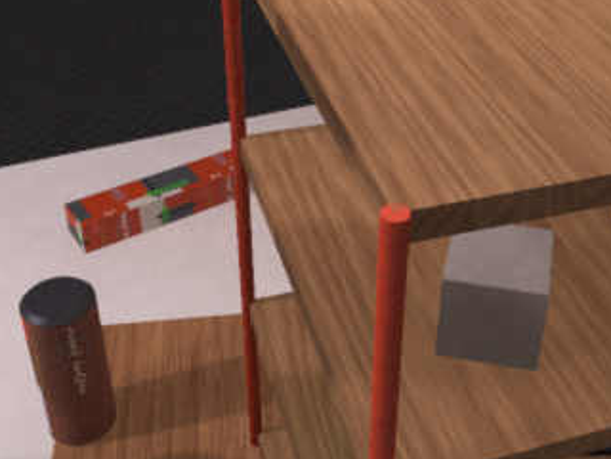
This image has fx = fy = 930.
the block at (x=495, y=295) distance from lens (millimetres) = 399
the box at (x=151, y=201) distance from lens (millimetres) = 958
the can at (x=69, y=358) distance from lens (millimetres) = 700
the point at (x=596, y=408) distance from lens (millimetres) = 403
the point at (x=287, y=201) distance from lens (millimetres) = 527
